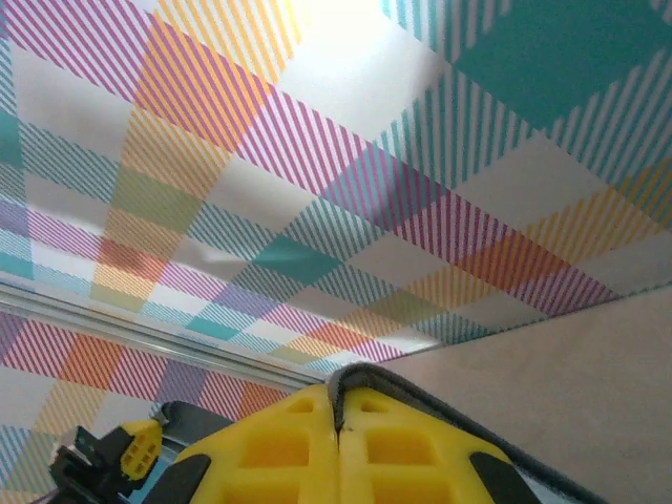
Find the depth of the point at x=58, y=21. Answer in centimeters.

28.0 cm

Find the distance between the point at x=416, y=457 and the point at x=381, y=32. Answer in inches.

9.9 in

